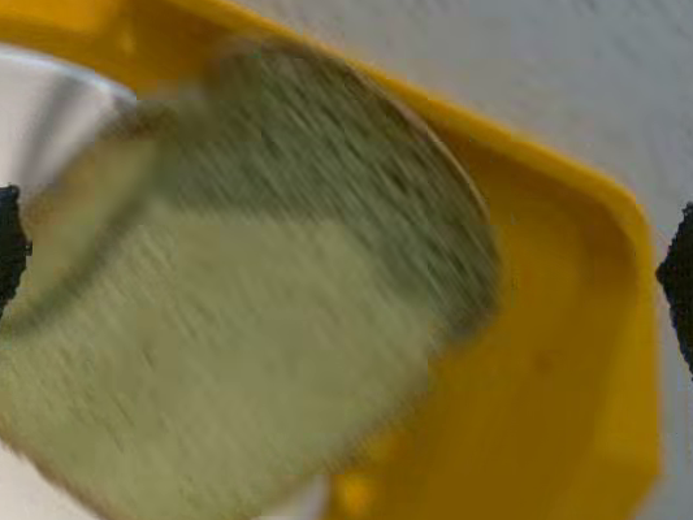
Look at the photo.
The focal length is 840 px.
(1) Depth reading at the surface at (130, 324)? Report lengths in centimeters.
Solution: 20.8
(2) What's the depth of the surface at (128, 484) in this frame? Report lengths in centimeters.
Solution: 22.3
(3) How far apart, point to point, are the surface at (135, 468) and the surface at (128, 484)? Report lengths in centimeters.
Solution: 0.5
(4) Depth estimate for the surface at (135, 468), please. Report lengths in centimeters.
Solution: 22.2
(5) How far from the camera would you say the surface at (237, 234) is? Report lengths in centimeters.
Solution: 20.0
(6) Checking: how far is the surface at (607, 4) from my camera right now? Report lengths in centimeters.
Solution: 21.8
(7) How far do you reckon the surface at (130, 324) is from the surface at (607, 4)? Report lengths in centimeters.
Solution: 14.4
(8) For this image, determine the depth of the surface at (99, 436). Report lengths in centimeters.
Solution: 21.7
